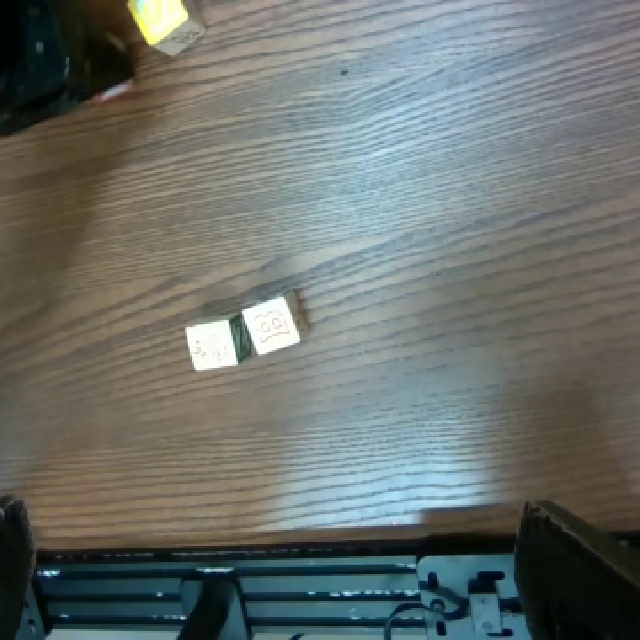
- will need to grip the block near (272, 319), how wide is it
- 3.5 cm
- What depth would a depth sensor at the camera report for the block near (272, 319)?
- 35.6 cm
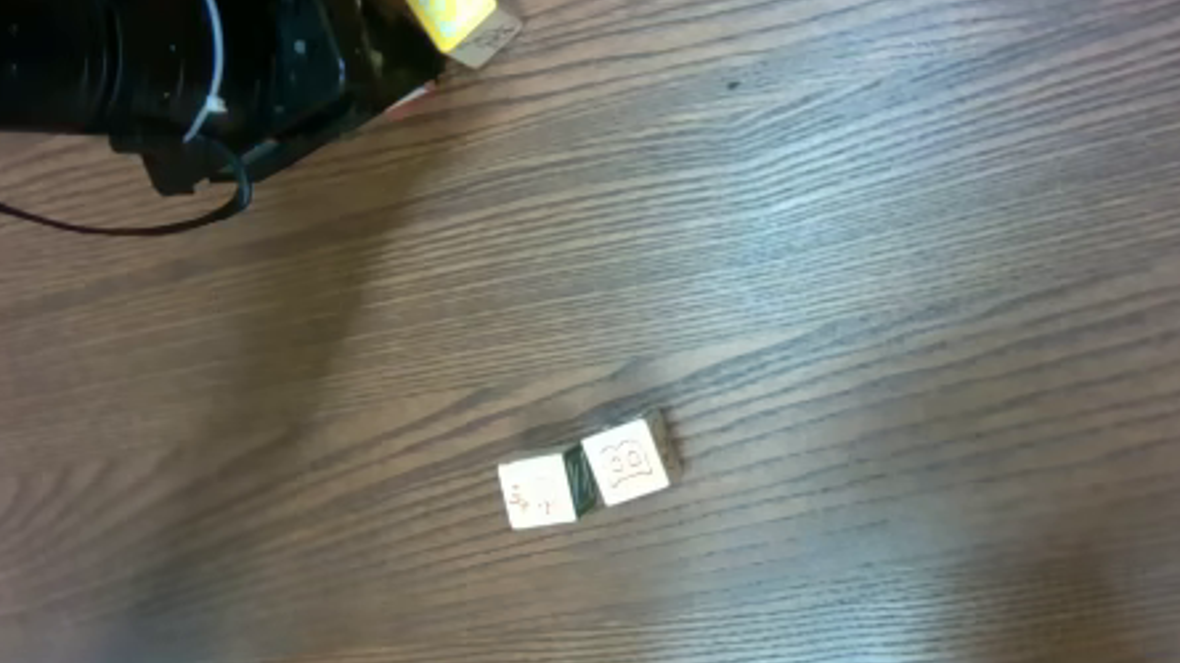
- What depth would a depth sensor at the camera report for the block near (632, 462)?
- 35.7 cm
